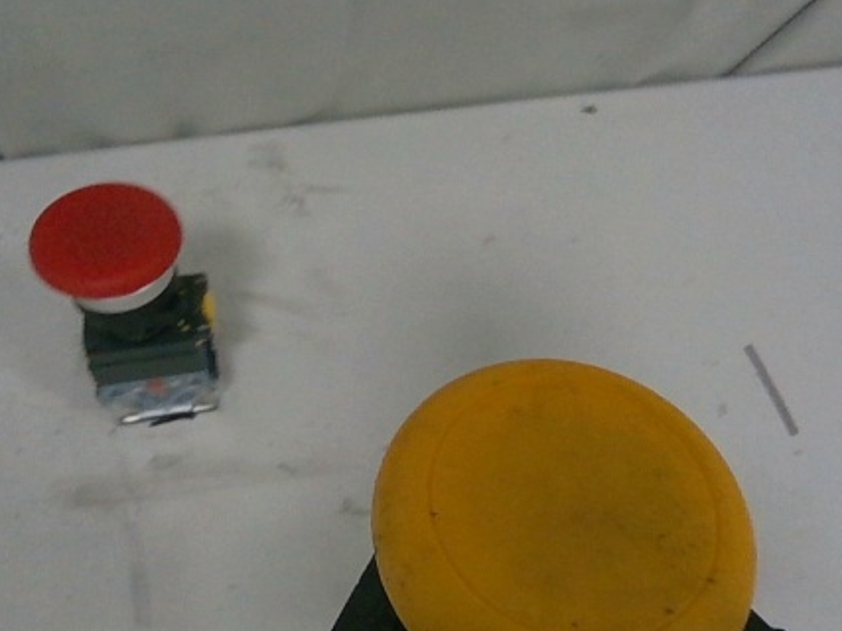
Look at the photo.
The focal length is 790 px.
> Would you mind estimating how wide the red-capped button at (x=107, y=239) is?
approximately 3.8 cm
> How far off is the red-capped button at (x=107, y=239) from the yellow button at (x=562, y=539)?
approximately 17.3 cm
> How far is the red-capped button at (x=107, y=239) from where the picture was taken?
approximately 20.5 cm
